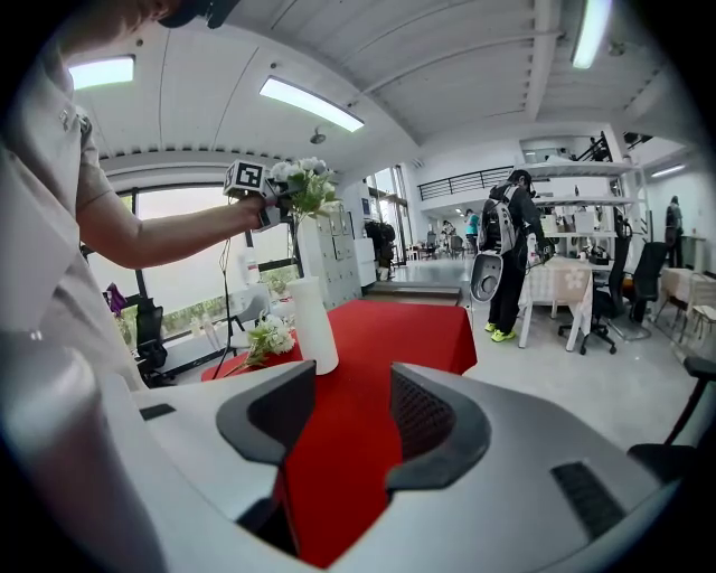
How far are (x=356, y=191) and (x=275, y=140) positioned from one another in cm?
260.7

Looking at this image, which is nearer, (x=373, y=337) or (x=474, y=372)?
(x=373, y=337)

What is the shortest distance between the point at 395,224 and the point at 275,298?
13.659 feet

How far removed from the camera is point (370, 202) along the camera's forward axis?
4.655m

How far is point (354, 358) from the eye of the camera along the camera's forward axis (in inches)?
17.46

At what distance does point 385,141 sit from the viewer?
2.447 meters

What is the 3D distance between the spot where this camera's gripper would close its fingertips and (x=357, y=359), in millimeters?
365

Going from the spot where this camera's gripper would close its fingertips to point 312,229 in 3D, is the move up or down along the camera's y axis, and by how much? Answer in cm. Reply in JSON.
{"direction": "up", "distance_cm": 96.6}

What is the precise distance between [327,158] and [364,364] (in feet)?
11.629

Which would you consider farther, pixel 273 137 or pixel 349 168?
pixel 349 168

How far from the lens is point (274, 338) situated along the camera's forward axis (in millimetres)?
477

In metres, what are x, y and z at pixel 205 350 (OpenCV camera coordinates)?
(-2.055, 0.937, 1.774)

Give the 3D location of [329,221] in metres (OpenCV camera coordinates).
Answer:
(-0.469, -1.117, 2.946)

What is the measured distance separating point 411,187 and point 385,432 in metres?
6.977

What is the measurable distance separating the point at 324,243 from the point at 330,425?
111.43 inches

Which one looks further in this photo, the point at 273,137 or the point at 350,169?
the point at 350,169

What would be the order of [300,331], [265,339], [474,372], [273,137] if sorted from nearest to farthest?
[300,331] < [265,339] < [474,372] < [273,137]

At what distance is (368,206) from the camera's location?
4.588 metres

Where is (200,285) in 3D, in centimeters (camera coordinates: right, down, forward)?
(-236.8, 5.2, 206.4)

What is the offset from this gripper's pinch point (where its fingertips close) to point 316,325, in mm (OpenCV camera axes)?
(-83, 45, 271)

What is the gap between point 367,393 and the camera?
1.036 ft

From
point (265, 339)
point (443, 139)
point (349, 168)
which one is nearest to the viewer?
point (265, 339)

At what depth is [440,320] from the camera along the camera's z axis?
1.840 feet

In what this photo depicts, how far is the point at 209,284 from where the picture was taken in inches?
85.28

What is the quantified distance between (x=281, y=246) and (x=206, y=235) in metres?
3.084

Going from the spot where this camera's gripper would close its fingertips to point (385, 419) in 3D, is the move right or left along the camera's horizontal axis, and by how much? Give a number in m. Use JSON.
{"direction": "right", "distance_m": 0.060}

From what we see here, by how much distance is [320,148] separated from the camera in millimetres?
2410
